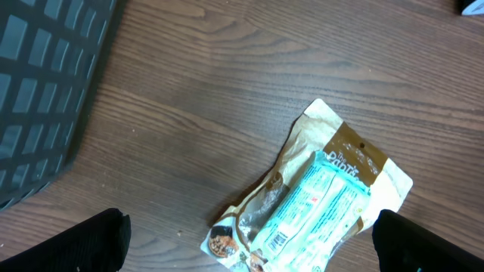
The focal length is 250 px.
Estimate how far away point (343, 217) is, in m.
0.249
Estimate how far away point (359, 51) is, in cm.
29.5
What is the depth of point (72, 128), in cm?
25.3
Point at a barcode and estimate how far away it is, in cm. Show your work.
Pixel: (277, 242)
Edges: (272, 250), (283, 234)
Size in the image = √((283 − 272)² + (250 − 234)²) = 19 px
Actual size ≈ 2.1 cm
Depth = focal length × actual size ÷ size in the image = 250 × 2.1 ÷ 19 = 27.6 cm
